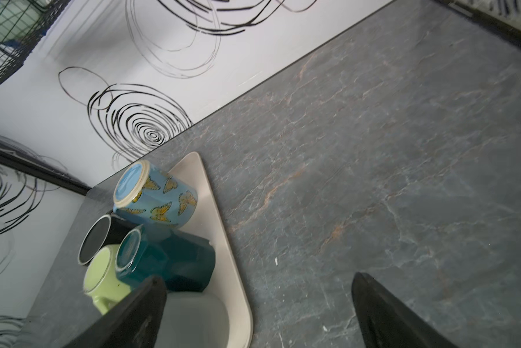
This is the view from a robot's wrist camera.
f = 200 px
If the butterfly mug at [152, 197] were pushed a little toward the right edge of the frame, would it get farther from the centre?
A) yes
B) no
B
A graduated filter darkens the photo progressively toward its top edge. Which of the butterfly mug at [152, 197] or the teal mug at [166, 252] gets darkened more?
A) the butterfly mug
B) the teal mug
A
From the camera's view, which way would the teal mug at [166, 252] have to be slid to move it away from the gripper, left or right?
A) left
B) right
A
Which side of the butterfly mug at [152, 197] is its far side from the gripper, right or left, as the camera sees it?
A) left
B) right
A
